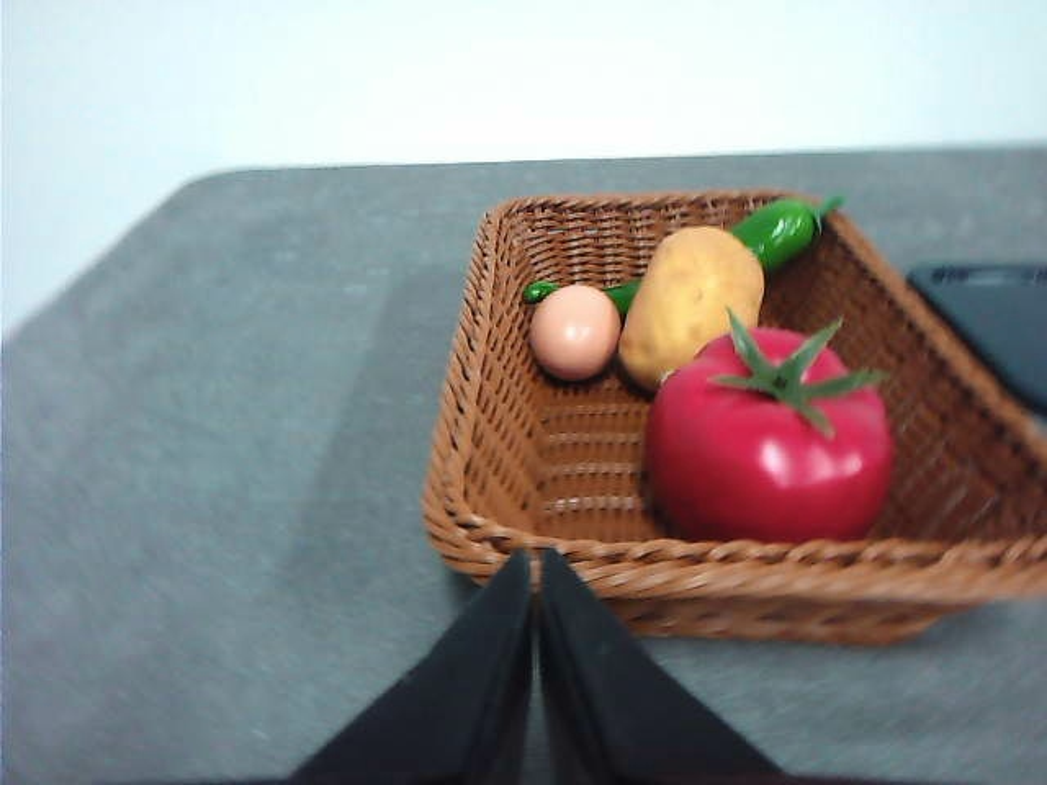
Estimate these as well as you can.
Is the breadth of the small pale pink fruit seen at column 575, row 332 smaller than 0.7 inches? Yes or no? no
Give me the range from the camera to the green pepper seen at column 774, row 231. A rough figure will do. 15 inches
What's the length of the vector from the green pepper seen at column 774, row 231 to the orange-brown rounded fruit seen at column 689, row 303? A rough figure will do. 4 inches
